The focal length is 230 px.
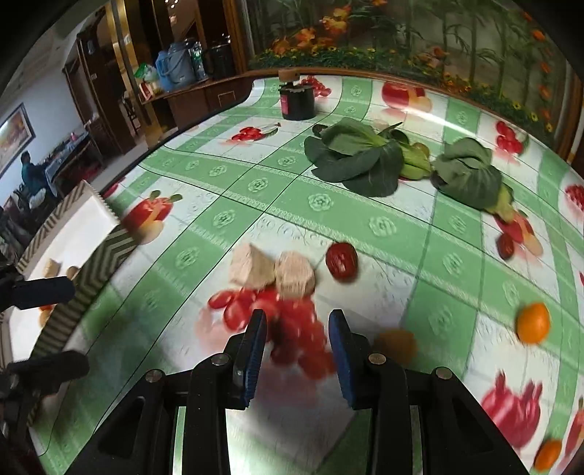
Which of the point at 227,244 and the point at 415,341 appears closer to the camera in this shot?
the point at 415,341

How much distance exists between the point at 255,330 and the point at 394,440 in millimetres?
75

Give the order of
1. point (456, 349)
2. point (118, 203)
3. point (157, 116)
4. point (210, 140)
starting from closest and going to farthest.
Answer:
1. point (456, 349)
2. point (118, 203)
3. point (210, 140)
4. point (157, 116)

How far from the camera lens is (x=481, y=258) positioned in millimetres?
146

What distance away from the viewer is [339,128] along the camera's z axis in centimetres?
20.0

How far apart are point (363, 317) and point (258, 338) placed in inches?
2.77

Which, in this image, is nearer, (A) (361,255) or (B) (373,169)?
(A) (361,255)

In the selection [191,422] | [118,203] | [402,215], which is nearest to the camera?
[191,422]

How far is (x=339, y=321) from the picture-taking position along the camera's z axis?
0.342 ft

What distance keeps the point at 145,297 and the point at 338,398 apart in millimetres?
163

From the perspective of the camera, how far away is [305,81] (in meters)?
0.352

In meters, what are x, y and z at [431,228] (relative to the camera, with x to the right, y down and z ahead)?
(0.121, -0.027, 0.169)

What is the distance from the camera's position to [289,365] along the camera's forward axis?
12.2 cm

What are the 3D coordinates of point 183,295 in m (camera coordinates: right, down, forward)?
(-0.083, 0.027, 0.155)

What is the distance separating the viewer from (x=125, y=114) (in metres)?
2.380

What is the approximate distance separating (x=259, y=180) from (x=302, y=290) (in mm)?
139

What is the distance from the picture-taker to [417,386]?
0.063 meters

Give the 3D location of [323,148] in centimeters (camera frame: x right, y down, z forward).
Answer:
(3.3, -12.4, 22.7)

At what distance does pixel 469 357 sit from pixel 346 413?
3.57 inches

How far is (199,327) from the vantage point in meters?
0.140

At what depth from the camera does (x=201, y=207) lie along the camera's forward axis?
211 mm

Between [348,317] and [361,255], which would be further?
[361,255]
